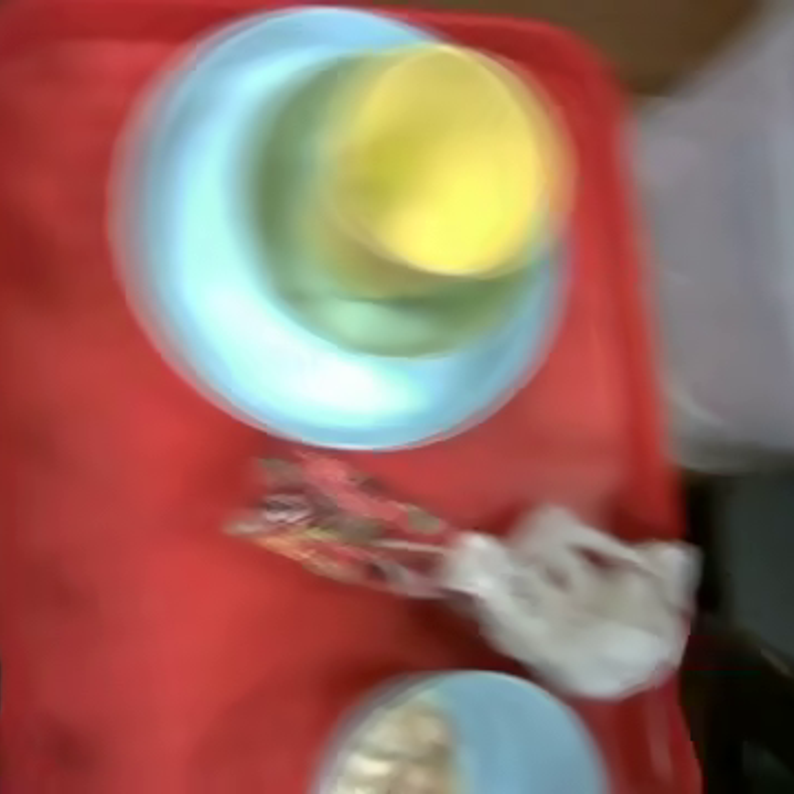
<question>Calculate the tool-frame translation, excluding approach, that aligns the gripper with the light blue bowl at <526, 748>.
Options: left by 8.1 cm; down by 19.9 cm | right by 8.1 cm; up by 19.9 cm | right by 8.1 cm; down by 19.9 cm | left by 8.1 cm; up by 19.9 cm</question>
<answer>right by 8.1 cm; down by 19.9 cm</answer>
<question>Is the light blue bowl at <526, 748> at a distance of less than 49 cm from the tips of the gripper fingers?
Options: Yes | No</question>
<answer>Yes</answer>
